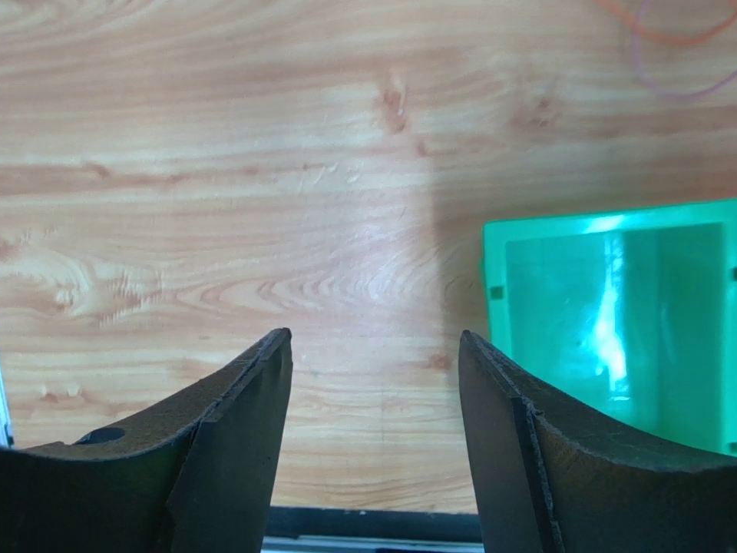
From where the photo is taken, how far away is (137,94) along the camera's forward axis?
340 millimetres

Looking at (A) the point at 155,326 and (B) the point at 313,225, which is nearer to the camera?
(B) the point at 313,225

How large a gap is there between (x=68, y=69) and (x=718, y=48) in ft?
1.354

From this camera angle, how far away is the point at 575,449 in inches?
2.55

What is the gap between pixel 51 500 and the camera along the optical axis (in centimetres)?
4.5

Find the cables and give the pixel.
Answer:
(685, 41)

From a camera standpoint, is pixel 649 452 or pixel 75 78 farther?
pixel 75 78

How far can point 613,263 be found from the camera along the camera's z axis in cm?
31.1

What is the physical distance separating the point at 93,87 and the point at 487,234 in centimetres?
28.9

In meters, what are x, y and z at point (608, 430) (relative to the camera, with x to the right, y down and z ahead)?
(0.038, 0.024, 0.077)

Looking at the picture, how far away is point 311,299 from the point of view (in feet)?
1.138

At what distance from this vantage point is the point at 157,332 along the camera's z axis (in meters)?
0.370

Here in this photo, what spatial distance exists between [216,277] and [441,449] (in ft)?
0.659

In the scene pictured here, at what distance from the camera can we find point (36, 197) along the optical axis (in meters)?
0.366

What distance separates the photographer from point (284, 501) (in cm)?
37.9

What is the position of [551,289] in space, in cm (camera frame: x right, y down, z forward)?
(11.8, 0.9, 31.9)

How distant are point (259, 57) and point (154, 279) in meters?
0.171

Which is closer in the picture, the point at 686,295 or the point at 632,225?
the point at 632,225
